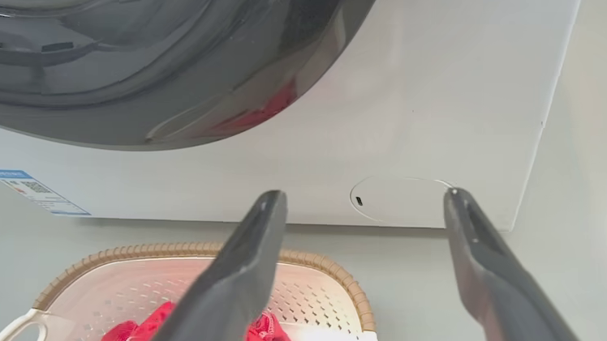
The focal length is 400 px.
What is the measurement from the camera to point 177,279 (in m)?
0.419

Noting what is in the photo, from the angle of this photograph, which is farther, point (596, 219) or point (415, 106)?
point (596, 219)

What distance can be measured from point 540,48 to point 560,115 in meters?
0.386

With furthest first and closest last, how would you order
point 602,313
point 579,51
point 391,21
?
point 579,51 → point 602,313 → point 391,21

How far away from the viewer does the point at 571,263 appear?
1.409 feet

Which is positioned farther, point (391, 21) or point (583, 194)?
point (583, 194)

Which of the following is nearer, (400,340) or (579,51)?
(400,340)

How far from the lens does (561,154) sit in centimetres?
52.3

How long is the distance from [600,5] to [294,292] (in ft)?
2.557

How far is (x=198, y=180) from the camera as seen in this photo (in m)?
0.478

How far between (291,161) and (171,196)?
0.178 metres

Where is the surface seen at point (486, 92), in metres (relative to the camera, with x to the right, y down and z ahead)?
(0.141, -0.061, 0.293)

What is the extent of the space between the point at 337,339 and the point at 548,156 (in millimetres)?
391

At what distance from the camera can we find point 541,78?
0.270m

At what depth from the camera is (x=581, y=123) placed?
0.542m

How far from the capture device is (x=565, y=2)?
0.732ft

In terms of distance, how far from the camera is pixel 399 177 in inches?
15.95

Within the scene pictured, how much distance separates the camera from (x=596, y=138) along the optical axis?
519 millimetres

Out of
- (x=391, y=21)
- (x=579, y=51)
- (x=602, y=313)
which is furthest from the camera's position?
(x=579, y=51)

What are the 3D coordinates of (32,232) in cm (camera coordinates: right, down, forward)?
(-44.5, 10.4, 74.0)

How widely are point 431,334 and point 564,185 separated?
277mm

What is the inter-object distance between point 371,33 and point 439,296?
0.331m

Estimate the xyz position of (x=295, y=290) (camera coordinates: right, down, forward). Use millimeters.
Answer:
(-7, 115, 385)
